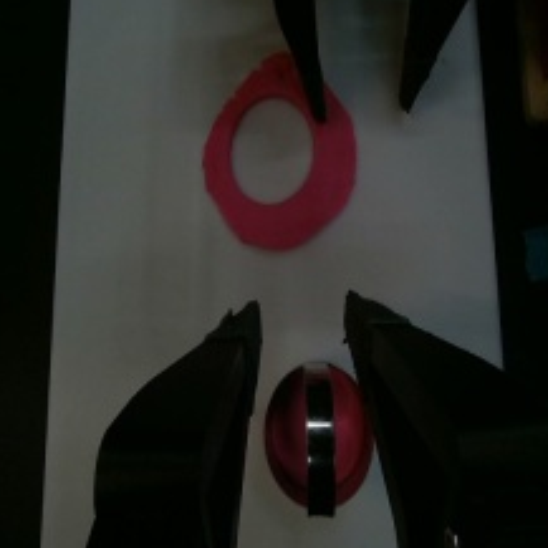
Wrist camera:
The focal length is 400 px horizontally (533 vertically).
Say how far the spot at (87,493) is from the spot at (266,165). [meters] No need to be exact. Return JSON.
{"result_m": 0.17}
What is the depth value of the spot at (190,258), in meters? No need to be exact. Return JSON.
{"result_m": 0.23}
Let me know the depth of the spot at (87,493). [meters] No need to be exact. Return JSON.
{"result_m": 0.22}
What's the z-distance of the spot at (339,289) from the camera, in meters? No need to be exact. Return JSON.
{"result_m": 0.22}
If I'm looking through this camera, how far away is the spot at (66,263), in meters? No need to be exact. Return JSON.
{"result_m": 0.23}
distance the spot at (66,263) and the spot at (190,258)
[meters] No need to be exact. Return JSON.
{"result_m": 0.07}
